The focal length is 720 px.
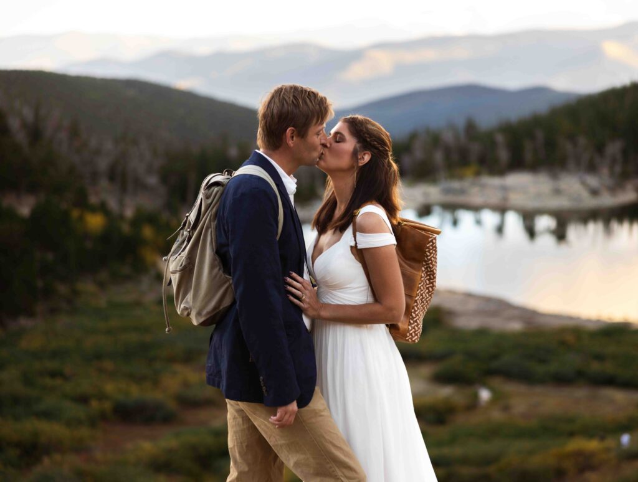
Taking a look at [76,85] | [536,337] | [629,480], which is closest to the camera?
[629,480]

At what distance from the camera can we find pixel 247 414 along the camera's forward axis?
2.45m

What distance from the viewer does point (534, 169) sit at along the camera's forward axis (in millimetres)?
77562

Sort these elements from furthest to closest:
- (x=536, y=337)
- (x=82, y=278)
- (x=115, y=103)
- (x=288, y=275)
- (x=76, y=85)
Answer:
(x=115, y=103) → (x=82, y=278) → (x=536, y=337) → (x=76, y=85) → (x=288, y=275)

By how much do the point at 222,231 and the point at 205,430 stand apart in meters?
9.13

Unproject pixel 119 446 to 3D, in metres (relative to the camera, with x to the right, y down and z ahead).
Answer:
(-2.95, 3.05, 10.60)

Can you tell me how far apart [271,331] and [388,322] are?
1.84ft

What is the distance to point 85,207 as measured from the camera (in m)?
28.1

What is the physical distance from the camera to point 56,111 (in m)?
24.1

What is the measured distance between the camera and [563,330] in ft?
62.2

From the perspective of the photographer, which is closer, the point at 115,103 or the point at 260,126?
the point at 260,126

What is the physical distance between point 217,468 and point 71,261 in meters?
14.6

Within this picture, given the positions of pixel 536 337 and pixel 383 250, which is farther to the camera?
pixel 536 337

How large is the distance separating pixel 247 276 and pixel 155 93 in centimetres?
7635

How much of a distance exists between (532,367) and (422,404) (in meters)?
3.66

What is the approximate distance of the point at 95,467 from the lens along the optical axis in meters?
8.44

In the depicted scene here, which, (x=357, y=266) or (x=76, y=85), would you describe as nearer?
(x=357, y=266)

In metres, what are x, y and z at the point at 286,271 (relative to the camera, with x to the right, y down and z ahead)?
(-0.11, 0.10, 2.42)

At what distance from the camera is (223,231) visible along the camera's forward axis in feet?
7.61

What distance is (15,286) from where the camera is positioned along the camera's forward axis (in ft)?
58.3

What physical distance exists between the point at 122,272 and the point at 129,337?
9.05 metres

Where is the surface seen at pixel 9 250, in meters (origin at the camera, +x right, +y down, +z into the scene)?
(-7.68, 0.24, 17.78)

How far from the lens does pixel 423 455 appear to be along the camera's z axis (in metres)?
2.78
